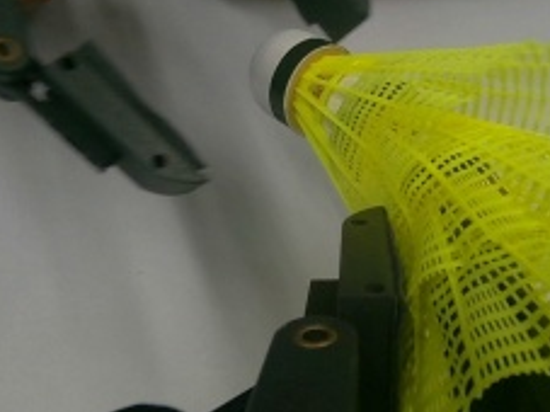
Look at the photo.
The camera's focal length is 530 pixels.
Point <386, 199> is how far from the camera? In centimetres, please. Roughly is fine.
Looking through the camera, point <386, 199> is about 10 cm away.
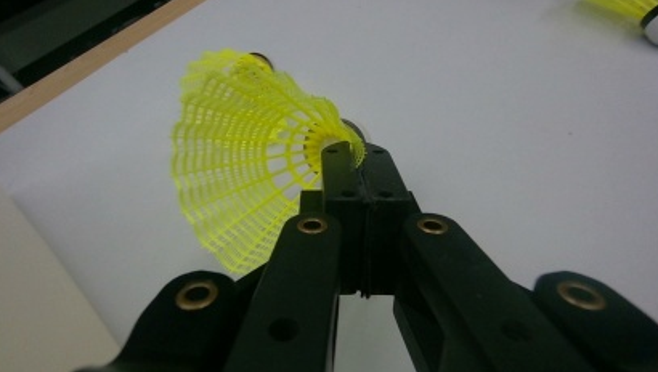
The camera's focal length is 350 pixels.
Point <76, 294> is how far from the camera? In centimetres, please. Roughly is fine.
Looking through the camera, point <76, 294> is about 17 cm away.
